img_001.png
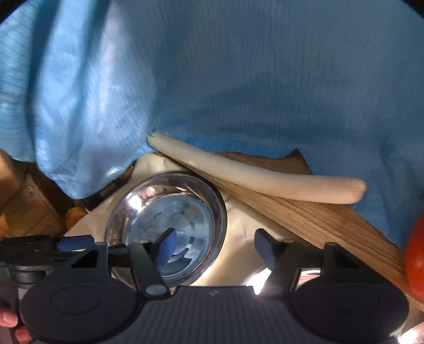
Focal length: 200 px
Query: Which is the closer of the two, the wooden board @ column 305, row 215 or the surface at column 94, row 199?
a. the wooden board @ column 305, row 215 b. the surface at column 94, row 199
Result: a.
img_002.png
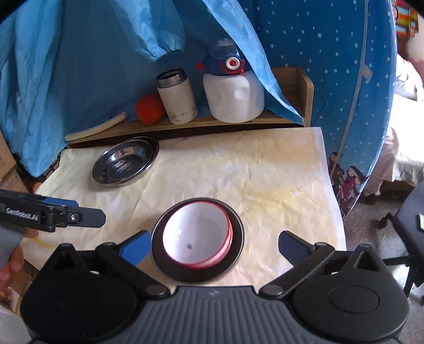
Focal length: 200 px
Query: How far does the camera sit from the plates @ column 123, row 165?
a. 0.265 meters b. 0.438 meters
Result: b.
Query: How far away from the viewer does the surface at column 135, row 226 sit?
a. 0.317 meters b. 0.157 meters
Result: a.
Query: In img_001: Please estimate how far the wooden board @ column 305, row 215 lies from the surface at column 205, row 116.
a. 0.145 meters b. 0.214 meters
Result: a.
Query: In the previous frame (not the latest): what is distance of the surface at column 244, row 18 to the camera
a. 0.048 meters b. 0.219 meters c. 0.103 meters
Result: c.
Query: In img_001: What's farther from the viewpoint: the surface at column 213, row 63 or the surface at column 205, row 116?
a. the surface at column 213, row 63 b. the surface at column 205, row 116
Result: b.
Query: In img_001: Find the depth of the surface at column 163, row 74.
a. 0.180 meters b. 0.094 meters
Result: a.
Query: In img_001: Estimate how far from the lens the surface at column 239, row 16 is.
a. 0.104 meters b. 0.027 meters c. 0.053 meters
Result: a.
